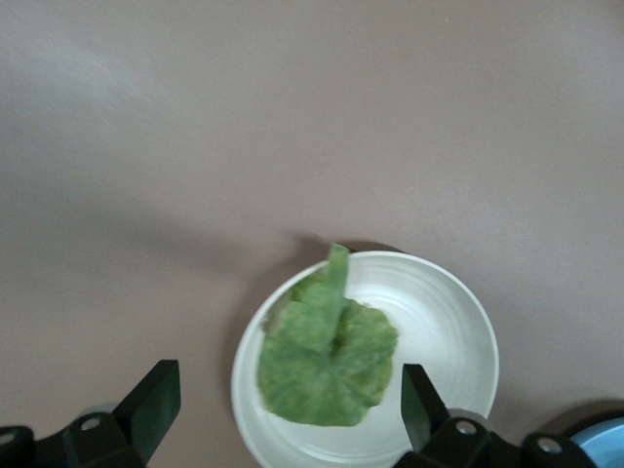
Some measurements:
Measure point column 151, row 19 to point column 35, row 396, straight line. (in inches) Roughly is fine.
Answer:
11
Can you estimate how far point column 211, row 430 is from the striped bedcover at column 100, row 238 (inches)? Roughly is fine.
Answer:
not in the image
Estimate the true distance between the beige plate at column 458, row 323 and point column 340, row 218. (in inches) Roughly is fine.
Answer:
5
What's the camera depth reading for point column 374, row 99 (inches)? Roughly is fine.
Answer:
11
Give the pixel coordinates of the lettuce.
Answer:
column 327, row 359
